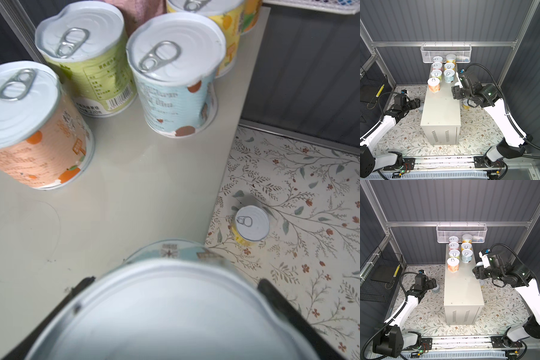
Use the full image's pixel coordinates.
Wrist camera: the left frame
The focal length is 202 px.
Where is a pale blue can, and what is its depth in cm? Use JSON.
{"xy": [169, 311], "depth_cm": 6.1}
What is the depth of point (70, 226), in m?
0.164
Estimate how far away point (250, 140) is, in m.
0.598
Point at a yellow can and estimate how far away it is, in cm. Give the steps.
Pixel: (252, 222)
Endpoints: (232, 233), (267, 216)
Size in the image = sqrt((267 - 232)^2 + (233 - 216)^2) = 39 px
True size ≈ 8.5 cm
Depth = focal length * true size / size in the image = 202 * 8.5 / 39 = 44.0 cm
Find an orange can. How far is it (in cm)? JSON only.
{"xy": [23, 124], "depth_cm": 13.2}
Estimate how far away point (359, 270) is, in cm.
44.3
